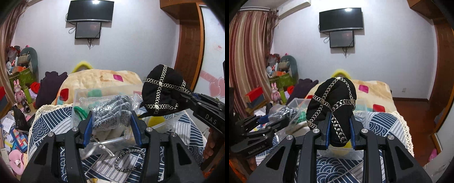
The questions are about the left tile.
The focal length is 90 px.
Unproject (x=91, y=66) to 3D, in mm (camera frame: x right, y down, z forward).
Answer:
(-368, -415, 1394)

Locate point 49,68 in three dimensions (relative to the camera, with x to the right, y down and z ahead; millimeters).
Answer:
(-1134, -406, 1196)

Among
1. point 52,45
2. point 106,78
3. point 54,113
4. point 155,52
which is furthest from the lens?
point 155,52

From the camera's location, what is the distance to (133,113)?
10.7 centimetres

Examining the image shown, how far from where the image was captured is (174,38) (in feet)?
4.752

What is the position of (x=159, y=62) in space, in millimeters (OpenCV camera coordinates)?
(1088, -659, 1706)

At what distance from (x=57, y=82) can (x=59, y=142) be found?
2.181 feet

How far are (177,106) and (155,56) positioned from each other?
1.858 m

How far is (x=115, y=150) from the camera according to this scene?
0.144 meters

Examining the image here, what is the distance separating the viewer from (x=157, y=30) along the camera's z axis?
4.258 ft

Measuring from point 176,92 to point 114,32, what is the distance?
146.0cm

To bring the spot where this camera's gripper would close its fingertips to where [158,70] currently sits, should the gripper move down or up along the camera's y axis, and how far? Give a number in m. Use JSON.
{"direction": "up", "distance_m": 0.074}

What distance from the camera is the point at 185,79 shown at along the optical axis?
144.7 centimetres

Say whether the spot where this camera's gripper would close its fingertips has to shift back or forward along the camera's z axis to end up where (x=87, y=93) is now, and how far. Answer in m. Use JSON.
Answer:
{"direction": "forward", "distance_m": 0.100}

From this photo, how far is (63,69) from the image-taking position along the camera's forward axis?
1305 millimetres

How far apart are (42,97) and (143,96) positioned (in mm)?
650

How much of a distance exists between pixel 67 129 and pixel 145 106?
0.198 m

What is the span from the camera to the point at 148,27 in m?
1.248

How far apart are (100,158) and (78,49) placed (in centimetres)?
144.9

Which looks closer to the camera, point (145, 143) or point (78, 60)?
point (145, 143)

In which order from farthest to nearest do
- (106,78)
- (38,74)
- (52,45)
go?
(38,74), (52,45), (106,78)

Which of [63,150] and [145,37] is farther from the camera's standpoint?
[145,37]

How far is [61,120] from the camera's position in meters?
0.214

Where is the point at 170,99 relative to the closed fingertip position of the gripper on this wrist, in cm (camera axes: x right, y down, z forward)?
(10.5, -1.9, 0.1)

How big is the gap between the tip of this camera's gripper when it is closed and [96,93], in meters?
0.119

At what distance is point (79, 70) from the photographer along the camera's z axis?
1370 millimetres

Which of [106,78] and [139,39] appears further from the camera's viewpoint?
[139,39]
